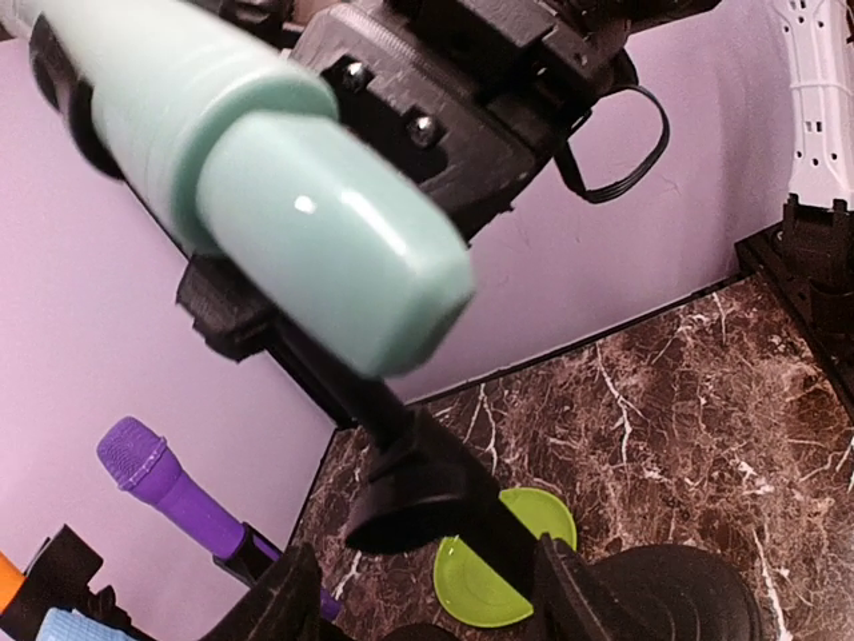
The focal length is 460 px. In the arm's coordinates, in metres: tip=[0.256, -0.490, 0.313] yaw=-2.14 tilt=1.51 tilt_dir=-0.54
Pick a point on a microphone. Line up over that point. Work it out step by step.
Microphone: pixel (138, 457)
Spot straight below the gripper: (426, 564)
Offset right in the picture ~ -0.207 m
Offset up in the picture ~ 0.124 m
Picture right, in the arm's axes = (cos(yaw), sin(yaw)) = (cos(-2.14), sin(-2.14)) = (-0.539, -0.842)
Picture up, in the arm's axes = (-sin(yaw), cos(yaw)) = (0.842, -0.539)
Move = offset right * picture right + offset up * picture up = -0.207 * (-0.539, -0.842) + 0.124 * (0.842, -0.539) = (0.216, 0.107) m
Target = tip + move = (0.256, -0.490) + (0.216, 0.107) = (0.472, -0.383) m
Length of the move = sqrt(0.216**2 + 0.107**2) = 0.241 m
Lined up before moving (within 0.02 m)? 0.241 >= 0.02, so no
